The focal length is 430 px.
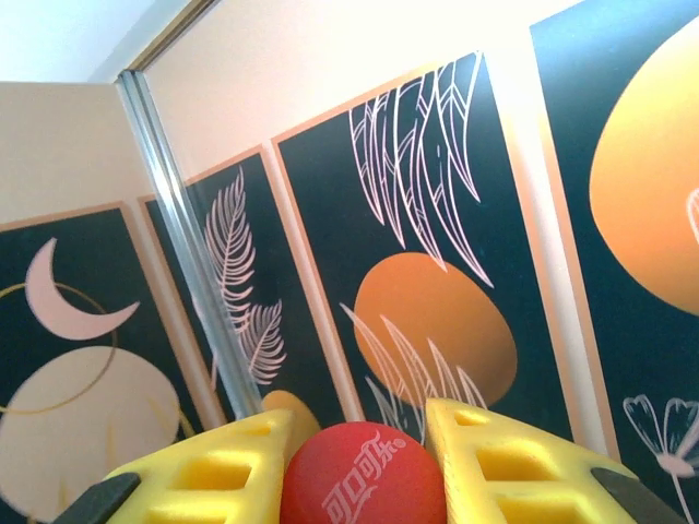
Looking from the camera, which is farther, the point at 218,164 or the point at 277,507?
the point at 218,164

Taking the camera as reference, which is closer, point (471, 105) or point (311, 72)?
point (471, 105)

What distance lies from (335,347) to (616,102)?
0.477 meters

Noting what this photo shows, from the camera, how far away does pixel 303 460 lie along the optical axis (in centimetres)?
7.6

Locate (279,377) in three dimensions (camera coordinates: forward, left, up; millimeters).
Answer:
(787, 128, -202)

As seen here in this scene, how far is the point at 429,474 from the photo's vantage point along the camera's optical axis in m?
0.073

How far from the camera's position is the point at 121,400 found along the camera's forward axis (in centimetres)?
69.3

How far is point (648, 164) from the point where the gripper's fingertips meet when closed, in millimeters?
389

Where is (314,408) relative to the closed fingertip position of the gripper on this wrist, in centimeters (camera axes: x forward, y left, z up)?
(65.9, 6.4, -21.4)

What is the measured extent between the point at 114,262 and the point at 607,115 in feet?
2.336

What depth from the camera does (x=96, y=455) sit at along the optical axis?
2.150 feet

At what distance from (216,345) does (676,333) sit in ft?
2.308

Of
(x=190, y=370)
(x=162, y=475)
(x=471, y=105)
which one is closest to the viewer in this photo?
(x=162, y=475)

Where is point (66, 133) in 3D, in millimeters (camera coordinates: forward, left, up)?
(679, 450, 211)

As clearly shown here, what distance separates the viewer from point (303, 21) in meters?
0.526

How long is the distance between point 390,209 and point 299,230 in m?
0.165

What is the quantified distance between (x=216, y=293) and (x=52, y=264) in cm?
26.5

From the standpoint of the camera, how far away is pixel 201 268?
2.628ft

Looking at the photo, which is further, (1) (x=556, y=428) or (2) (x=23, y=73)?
(2) (x=23, y=73)

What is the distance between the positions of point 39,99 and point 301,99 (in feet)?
1.402

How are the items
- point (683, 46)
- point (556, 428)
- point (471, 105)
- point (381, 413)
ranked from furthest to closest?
point (381, 413)
point (556, 428)
point (471, 105)
point (683, 46)

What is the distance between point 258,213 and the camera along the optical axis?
684mm

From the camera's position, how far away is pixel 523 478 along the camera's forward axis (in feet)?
0.230

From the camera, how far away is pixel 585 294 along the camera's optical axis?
1.396 feet

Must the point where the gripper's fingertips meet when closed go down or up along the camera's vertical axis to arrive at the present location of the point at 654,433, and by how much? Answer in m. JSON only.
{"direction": "down", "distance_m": 0.133}

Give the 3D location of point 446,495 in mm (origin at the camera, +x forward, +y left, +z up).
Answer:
(67, -15, -36)

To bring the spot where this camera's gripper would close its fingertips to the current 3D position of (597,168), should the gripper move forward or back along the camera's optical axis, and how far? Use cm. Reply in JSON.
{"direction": "forward", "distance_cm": 29.3}
